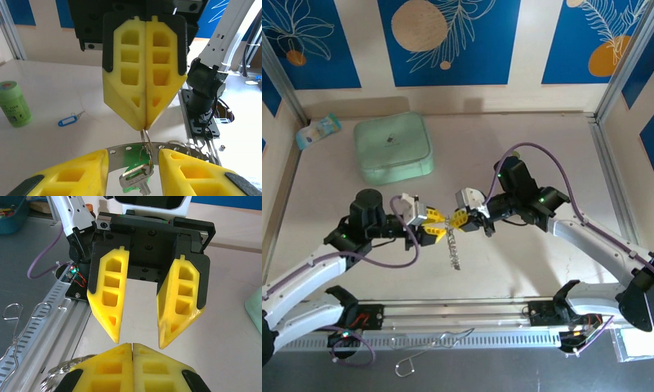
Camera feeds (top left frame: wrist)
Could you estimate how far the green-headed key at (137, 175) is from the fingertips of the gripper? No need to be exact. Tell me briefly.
Looks like 0.02 m.
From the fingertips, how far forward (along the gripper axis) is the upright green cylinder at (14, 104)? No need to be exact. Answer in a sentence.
That'd be 0.25 m.
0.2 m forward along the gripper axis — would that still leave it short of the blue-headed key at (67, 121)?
yes
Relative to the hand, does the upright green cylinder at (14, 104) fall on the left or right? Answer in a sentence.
I'm going with left.
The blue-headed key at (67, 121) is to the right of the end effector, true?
no
